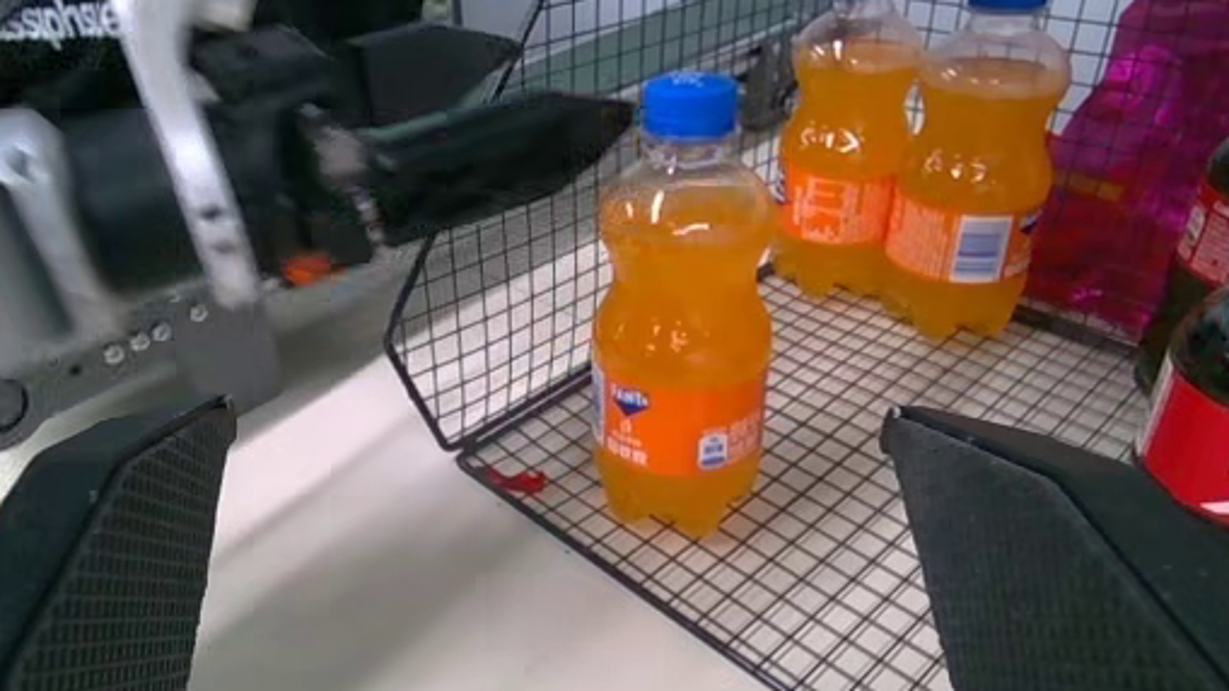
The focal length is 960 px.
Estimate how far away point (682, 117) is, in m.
0.285
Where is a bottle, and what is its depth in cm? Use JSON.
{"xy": [682, 329], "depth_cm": 30.6}
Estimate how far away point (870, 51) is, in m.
0.417
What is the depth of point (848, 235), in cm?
45.1
